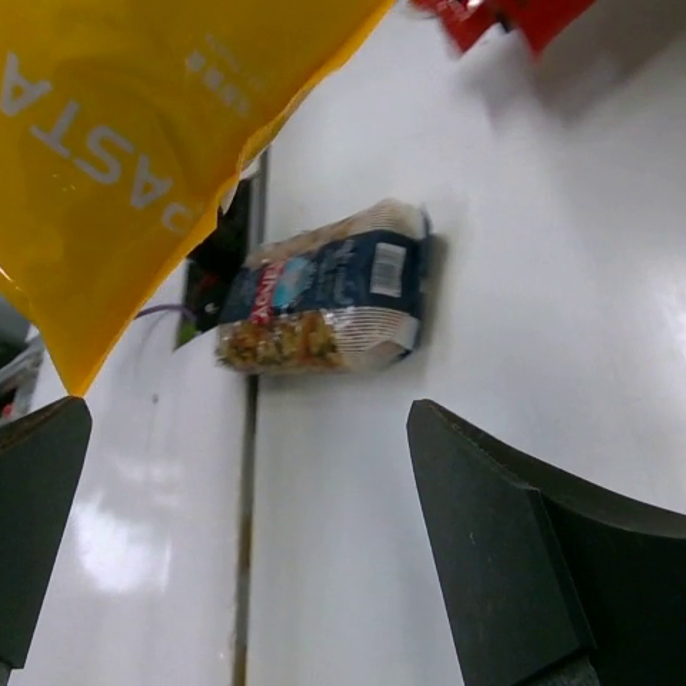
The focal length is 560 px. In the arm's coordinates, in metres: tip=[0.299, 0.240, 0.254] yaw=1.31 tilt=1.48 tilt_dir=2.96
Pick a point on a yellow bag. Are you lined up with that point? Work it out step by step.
Yellow bag: at (76, 135)
Going straight down, the gripper lands at: (560, 559)
Gap right in the picture ≈ -0.015 m
Gap up in the picture ≈ 0.072 m
Picture right, in the arm's axes = (cos(yaw), sin(yaw)) = (cos(1.31), sin(1.31)) = (0.258, 0.966)
Picture up, in the arm's axes = (-sin(yaw), cos(yaw)) = (-0.966, 0.258)
Move = gap right · picture right + gap up · picture up = -0.015 · (0.258, 0.966) + 0.072 · (-0.966, 0.258) = (-0.073, 0.004) m
Target = tip + move = (0.299, 0.240) + (-0.073, 0.004) = (0.226, 0.244) m
Length of the move = √((-0.073)² + 0.004²) = 0.073 m
Lined up (within 0.02 m)? 0.073 ≥ 0.02, so no
